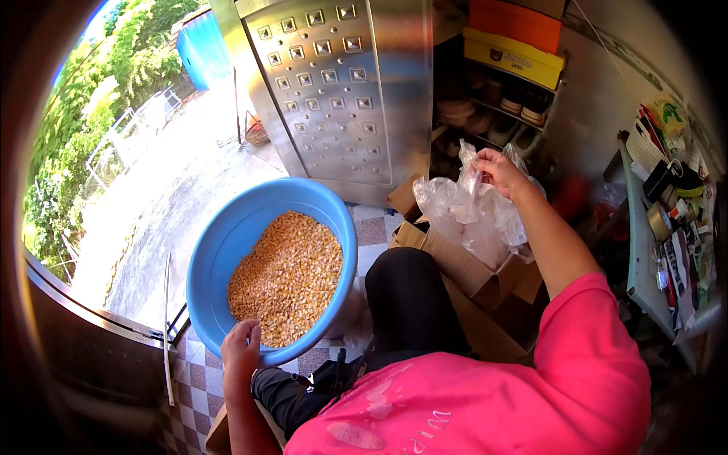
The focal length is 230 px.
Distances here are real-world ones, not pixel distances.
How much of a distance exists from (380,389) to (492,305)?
0.44 metres

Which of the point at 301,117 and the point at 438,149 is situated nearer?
the point at 301,117

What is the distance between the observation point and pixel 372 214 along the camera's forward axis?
3.592 ft

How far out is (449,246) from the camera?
50.7 cm

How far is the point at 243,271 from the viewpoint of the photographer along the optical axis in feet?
1.94

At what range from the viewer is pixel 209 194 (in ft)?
5.63

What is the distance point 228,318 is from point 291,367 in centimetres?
36.8

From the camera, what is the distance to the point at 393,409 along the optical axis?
0.660 feet

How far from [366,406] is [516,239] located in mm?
428

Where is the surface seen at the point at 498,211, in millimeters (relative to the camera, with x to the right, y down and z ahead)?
(289, -52, 498)

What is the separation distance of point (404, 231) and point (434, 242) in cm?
16.8

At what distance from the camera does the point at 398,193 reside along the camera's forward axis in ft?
2.29

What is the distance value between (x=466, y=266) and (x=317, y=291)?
1.105 ft

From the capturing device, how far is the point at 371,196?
45.32 inches

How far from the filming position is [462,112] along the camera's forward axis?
73.0cm

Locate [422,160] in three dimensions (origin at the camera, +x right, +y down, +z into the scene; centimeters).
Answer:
(15.7, -25.7, 77.5)

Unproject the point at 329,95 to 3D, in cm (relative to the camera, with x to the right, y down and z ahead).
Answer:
(-14.7, -42.9, 62.0)

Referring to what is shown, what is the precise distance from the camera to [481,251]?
18.57 inches

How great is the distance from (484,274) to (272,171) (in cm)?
170.2
